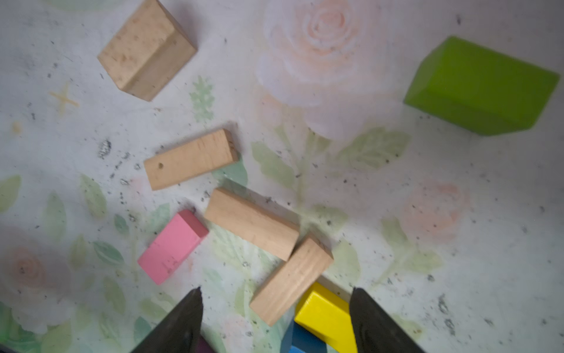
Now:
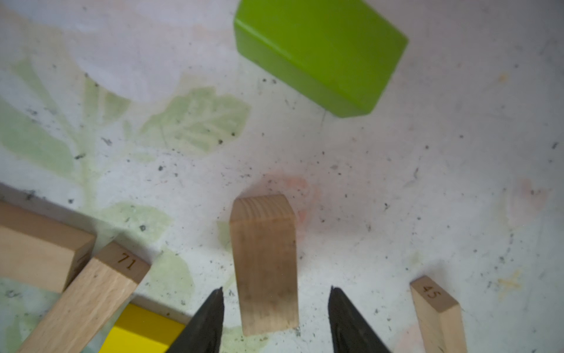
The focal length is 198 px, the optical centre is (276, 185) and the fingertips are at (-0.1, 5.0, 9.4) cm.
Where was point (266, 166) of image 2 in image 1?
[422, 177]
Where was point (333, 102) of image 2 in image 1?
[487, 125]
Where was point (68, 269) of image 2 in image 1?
[293, 244]
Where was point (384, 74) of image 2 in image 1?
[541, 100]
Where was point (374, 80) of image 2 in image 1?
[532, 105]
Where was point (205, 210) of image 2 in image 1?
[373, 211]
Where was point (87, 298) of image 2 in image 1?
[301, 267]
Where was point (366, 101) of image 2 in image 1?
[525, 120]
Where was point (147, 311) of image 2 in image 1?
[324, 288]
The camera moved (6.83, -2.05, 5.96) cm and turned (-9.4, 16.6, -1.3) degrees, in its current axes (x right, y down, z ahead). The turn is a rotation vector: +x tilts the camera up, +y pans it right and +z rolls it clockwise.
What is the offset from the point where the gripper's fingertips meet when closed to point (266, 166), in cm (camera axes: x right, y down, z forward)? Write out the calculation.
Same point in image 1: (422, 177)
Lens distortion: small
With the camera's turn undone = (422, 177) rotated by (9.4, -16.6, 1.3) degrees = (349, 150)
Shift in x = 349 - 266 = 83 px
Pixels from centre = 349 - 276 = 73 px
Depth = (focal length × move right - pixels from centre × move ahead) / shift = (198 × 6.83 - 73 × 5.96) / 83 = (1352.34 - 435.08) / 83 = 917.26 / 83 = 11.1 cm
Right of the camera = (x - centre x) × depth / focal length = (266 - 276) × 11.1 / 198 = -0.6 cm
Down from the camera = (y - centre y) × depth / focal length = (166 - 185) × 11.1 / 198 = -1.1 cm
Offset = (right, down, depth) - fingertips = (-0.6, -1.1, 11.1) - (-0.1, 5.0, 9.4) = (-0.5, -6.1, 1.7) cm
Would the fingertips close on that exact spot? no
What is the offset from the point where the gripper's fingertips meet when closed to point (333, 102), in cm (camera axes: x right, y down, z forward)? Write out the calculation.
Same point in image 1: (487, 125)
Lens distortion: small
With the camera's turn undone = (487, 125) rotated by (9.4, -16.6, 1.3) degrees = (400, 108)
Shift in x = 400 - 333 = 67 px
Pixels from centre = 400 - 276 = 124 px
Depth = (focal length × move right - pixels from centre × move ahead) / shift = (198 × 6.83 - 124 × 5.96) / 67 = (1352.34 - 739.04) / 67 = 613.3 / 67 = 9.2 cm
Right of the camera ≈ 2.6 cm
Down from the camera ≈ -3.6 cm
Offset = (right, down, depth) - fingertips = (2.6, -3.6, 9.2) - (-0.1, 5.0, 9.4) = (2.7, -8.6, -0.2) cm
Would the fingertips close on that exact spot? no
